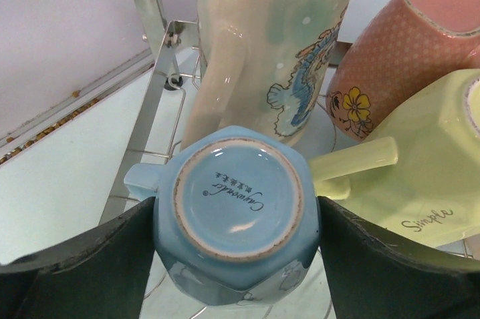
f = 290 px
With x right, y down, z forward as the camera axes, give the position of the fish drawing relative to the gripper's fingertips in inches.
(1.5, -2.3, 0.7)
